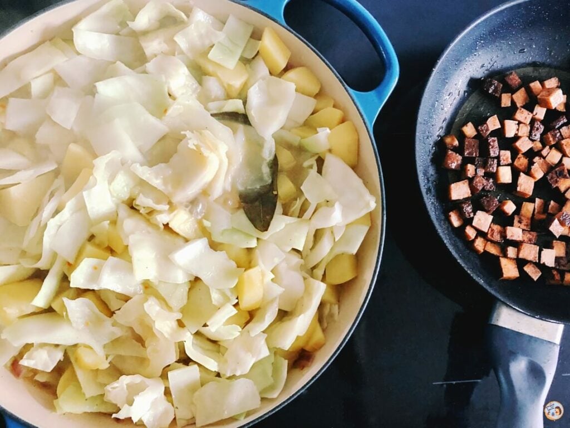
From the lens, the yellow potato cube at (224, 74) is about 49.6 cm away.
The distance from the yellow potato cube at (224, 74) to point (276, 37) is 4.3 cm.
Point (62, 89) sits 48.1 cm from the camera.
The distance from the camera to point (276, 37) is 49.8 cm.
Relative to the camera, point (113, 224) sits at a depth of 46.7 cm.
